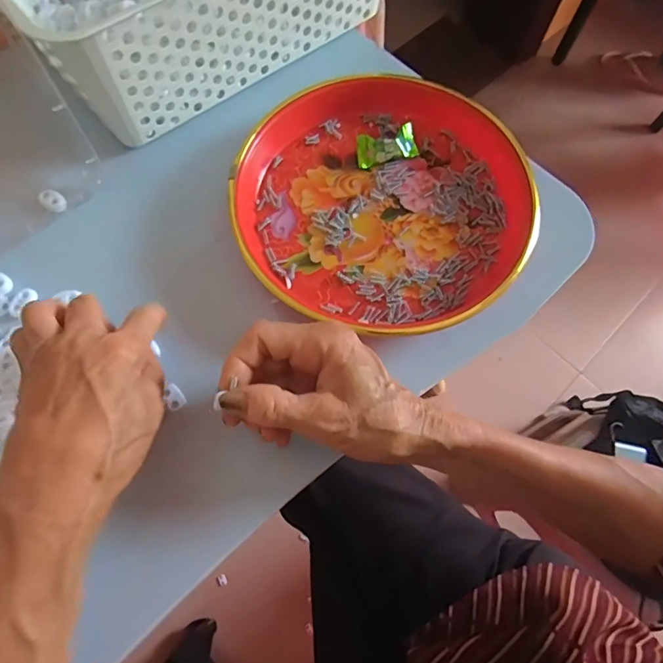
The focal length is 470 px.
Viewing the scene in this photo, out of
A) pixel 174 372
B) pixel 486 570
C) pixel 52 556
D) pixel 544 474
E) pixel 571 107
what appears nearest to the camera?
pixel 52 556

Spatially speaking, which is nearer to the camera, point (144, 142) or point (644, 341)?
point (144, 142)

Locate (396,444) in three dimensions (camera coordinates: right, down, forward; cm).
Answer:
(3.5, 6.1, 25.6)

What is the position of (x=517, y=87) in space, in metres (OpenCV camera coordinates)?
(0.597, -0.782, 1.521)

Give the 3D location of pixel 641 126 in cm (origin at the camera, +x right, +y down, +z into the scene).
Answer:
(95.3, -63.0, 145.7)

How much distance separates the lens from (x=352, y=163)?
38.4 centimetres

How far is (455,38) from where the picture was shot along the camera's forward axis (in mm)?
1685

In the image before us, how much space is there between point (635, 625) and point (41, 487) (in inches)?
18.33

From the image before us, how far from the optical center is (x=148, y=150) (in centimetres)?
39.0

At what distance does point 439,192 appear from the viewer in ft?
1.22

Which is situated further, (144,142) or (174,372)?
(144,142)

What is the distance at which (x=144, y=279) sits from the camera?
35.0cm

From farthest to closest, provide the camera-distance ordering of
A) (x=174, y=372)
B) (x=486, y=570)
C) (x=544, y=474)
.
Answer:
(x=486, y=570) > (x=174, y=372) > (x=544, y=474)

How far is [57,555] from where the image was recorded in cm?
20.0

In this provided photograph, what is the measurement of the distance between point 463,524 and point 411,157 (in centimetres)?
32.8

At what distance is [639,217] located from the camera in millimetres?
1401

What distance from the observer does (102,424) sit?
22.5 centimetres

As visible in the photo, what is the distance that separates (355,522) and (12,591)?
0.954ft

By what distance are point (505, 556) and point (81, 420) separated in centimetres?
37.6

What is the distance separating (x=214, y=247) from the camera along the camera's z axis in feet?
1.21

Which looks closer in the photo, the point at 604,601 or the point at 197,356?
the point at 197,356

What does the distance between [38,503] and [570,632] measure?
0.38m

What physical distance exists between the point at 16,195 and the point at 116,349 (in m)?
0.21
